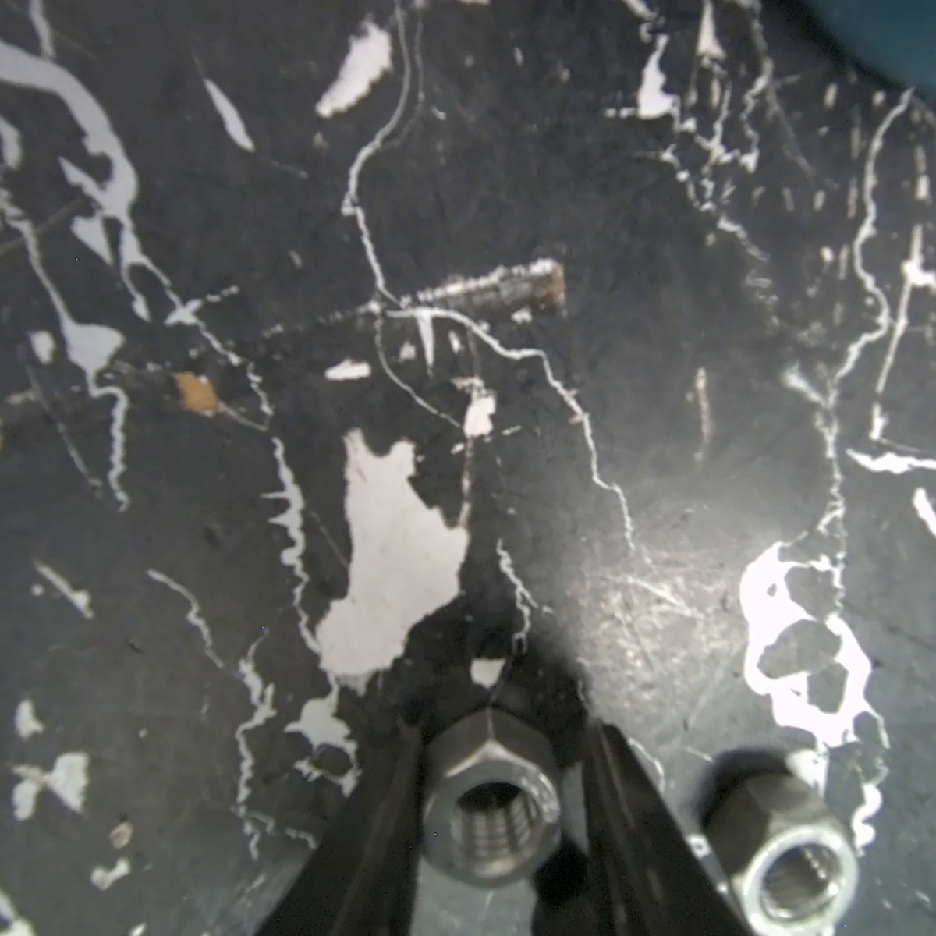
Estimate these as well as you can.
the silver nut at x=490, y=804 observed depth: 3.5 inches
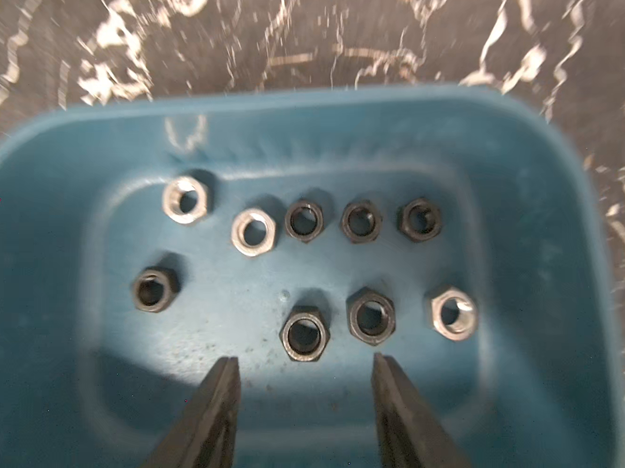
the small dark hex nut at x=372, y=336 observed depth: 6.4 inches
